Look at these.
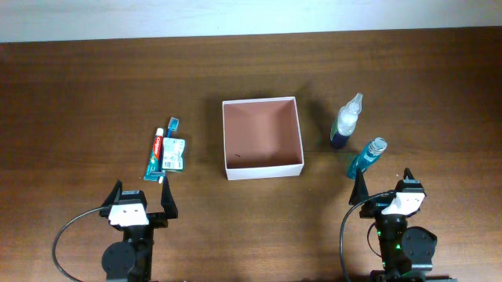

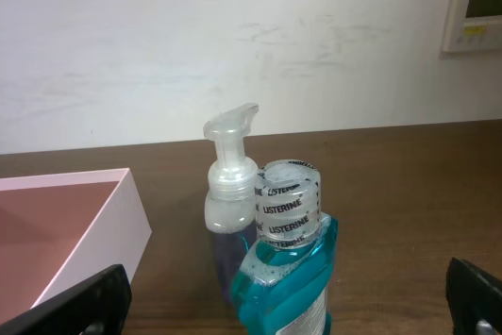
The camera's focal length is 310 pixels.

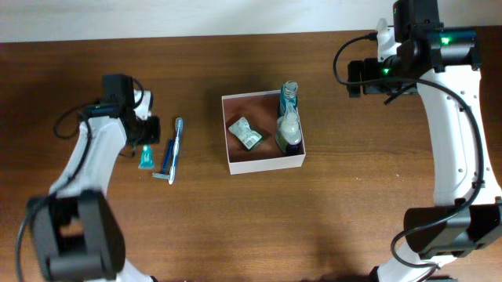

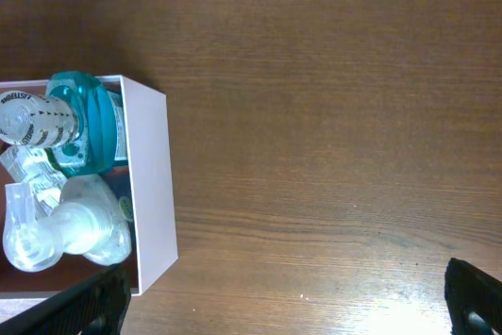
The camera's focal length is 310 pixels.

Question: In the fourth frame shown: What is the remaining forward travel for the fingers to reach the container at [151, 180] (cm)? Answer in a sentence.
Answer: The forward offset of the container at [151, 180] from the gripper's fingertips along the gripper's pointing direction is 19.2 cm.

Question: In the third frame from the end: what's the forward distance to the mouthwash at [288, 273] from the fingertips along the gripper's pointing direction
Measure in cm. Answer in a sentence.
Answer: Along the gripper's pointing direction, the mouthwash at [288, 273] lies ahead of the fingertips by 3.9 cm.

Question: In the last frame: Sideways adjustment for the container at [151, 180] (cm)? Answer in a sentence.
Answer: To line the gripper up with the container at [151, 180], it needs to move 12.2 cm left.

